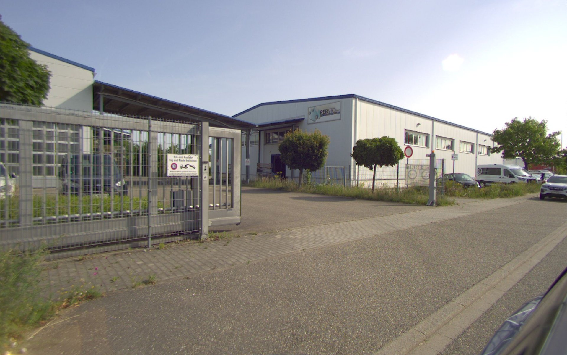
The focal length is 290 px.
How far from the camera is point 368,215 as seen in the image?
9.11 m

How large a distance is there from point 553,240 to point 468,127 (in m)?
41.0

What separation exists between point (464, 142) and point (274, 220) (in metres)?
42.6

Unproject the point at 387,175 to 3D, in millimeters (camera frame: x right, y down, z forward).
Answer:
(10489, 123, 28413)

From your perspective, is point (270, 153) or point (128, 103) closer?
point (128, 103)

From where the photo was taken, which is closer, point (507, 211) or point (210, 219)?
point (210, 219)

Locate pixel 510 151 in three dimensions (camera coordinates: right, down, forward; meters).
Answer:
(26.03, -2.46, 33.01)

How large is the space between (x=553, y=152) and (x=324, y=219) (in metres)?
35.2

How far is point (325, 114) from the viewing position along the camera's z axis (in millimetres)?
26947

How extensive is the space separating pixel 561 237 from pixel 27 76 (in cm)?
1227

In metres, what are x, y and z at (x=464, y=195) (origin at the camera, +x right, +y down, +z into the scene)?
(11.57, 1.28, 18.37)

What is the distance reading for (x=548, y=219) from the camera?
390 inches

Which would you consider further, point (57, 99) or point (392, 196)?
point (57, 99)

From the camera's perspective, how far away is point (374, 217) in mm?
8952

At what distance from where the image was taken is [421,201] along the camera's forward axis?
13777mm

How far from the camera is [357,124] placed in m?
24.9

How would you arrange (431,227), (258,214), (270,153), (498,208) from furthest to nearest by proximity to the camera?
(270,153), (498,208), (258,214), (431,227)

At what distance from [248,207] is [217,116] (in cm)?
1511

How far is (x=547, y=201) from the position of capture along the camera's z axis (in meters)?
15.6

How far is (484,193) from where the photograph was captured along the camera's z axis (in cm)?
1813

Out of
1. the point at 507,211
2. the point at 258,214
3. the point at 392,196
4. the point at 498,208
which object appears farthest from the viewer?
the point at 392,196

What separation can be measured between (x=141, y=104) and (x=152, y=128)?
17.5 m

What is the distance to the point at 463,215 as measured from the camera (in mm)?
9756
